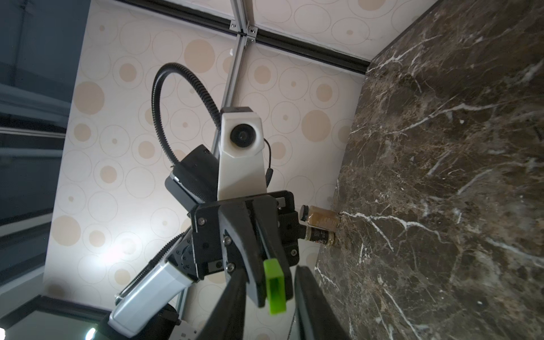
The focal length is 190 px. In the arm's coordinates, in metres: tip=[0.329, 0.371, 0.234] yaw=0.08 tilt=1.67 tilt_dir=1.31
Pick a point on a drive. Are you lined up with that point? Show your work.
Drive: at (274, 289)
Going straight down, the gripper lands at: (272, 277)
Offset right in the image ≈ -0.004 m
Offset up in the image ≈ -0.002 m
Image right, in the arm's axes = (cos(yaw), sin(yaw)) = (cos(0.08), sin(0.08)) = (0.997, 0.080)
Image up, in the arm's axes = (-sin(yaw), cos(yaw)) = (-0.080, 0.997)
Move = offset right · image right + offset up · image up = -0.004 · (0.997, 0.080) + (-0.002) · (-0.080, 0.997) = (-0.004, -0.002) m
Target = tip + move = (0.329, 0.371) + (-0.004, -0.002) = (0.325, 0.369) m
Length of the move = √((-0.004)² + (-0.002)²) = 0.004 m
Lined up (within 0.02 m)? 0.004 < 0.02, so yes
